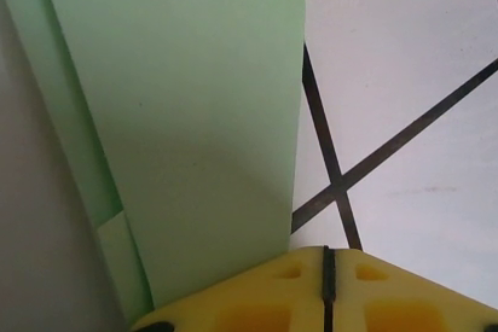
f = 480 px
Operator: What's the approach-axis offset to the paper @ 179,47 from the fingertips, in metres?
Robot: 0.007
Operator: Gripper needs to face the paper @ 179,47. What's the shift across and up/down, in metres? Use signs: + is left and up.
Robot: (+0.025, +0.044)
